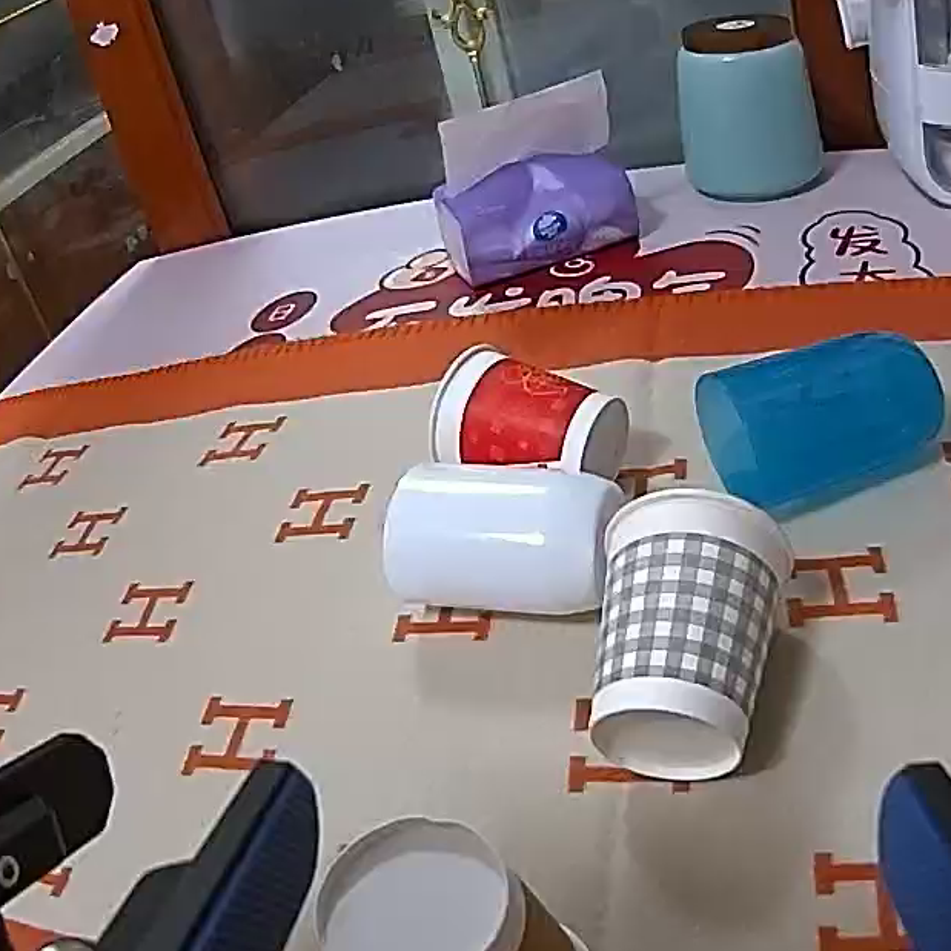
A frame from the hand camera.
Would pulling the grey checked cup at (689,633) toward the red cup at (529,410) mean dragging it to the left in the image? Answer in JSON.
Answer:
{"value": "yes"}
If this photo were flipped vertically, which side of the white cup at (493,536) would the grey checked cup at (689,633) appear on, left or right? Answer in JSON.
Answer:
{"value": "right"}
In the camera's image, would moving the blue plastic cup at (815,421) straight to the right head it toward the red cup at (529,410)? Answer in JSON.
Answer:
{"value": "no"}
